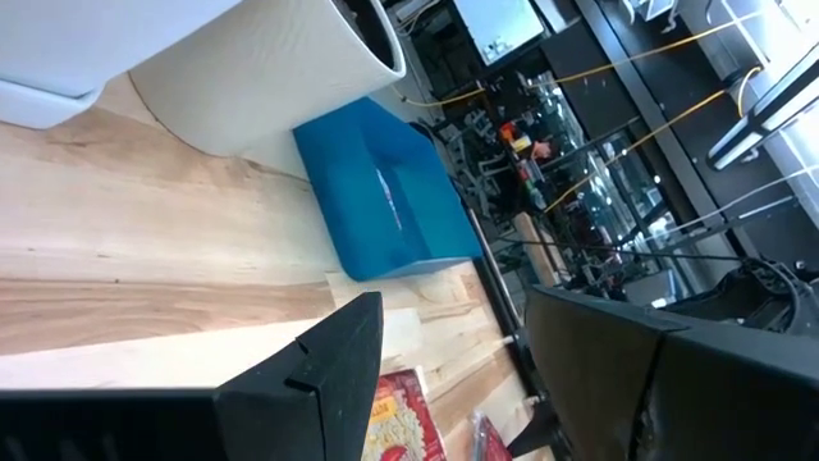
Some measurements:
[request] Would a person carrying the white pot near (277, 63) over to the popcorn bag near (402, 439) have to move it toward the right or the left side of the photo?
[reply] Right
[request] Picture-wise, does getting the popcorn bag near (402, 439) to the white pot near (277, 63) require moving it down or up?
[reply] Up
